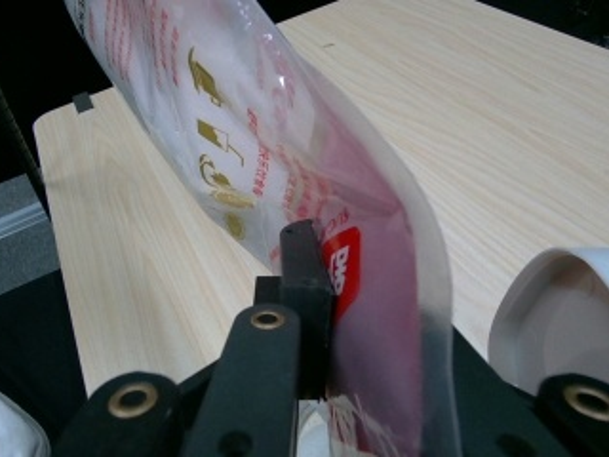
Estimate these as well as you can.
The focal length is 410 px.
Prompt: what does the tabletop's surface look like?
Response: it has a light wood-grain pattern with fine streaks.

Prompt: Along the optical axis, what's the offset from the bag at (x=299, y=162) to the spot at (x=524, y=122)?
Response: About 28.7 centimeters

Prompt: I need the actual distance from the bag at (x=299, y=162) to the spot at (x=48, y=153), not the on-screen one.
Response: About 44.7 centimeters

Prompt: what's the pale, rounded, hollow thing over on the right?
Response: looks like a cup or bowl on its side

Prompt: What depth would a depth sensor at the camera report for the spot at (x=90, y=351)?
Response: About 28.8 centimeters

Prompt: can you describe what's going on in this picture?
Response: a black gripper is holding a clear plastic package with red and gold printing and a pinkish section. behind it is a light wood-look table, and a pale, rounded hollow object sits at the right edge. the area around the table is mostly dark.

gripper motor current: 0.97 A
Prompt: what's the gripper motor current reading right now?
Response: the gripper motor current is 0.97 A.

